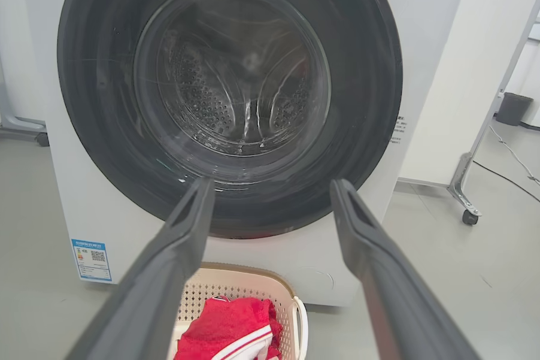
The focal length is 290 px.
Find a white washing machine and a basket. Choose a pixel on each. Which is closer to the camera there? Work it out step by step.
White washing machine: at (238, 44), depth ~ 41.9 cm
Basket: at (220, 280), depth ~ 52.3 cm
Depths: 41.9 < 52.3
Closer to the camera: white washing machine
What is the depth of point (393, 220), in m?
0.994
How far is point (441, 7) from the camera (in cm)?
36.9
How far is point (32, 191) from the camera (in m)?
0.826
